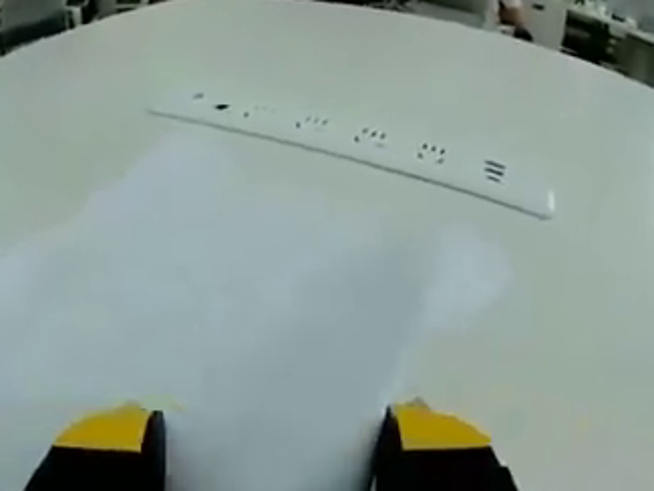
Input: Which is nearer to the camera, would you say: point (568, 316) or point (610, 252)? Format: JSON
Output: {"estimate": "point (568, 316)"}
Input: Depth of point (115, 234) from the viewer? Give it in inches. Format: JSON
Output: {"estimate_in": 6.9}
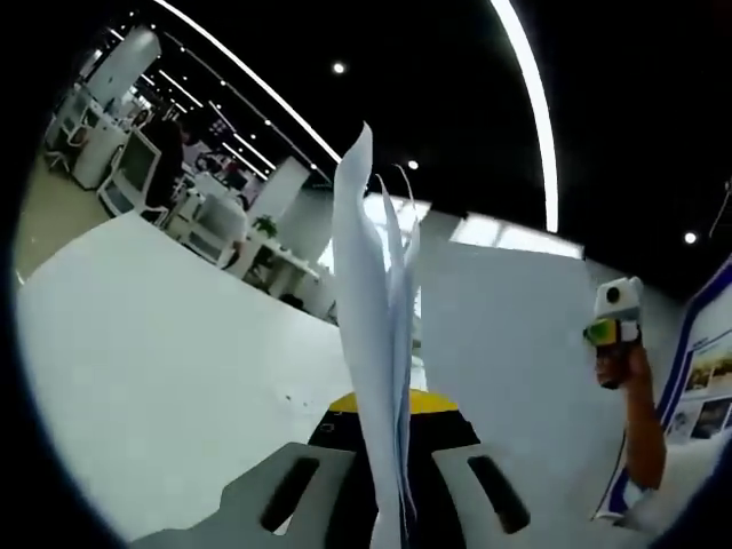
Input: Which is nearer to the camera, would you say: point (339, 78) or point (217, 203)? Format: JSON
Output: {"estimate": "point (217, 203)"}
Input: Depth of point (207, 340) from the viewer? Give it in inches. Format: JSON
Output: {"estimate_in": 12.5}
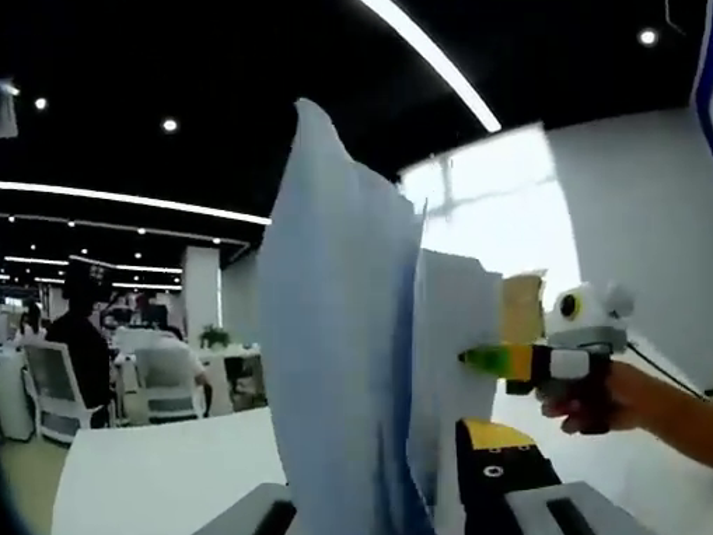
Input: Which is nearer to the camera, would you say: point (485, 233) or point (516, 321)? Format: JSON
Output: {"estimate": "point (516, 321)"}
Input: Depth of point (597, 294) from the viewer? Give it in inches. Format: JSON
Output: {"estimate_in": 8.2}
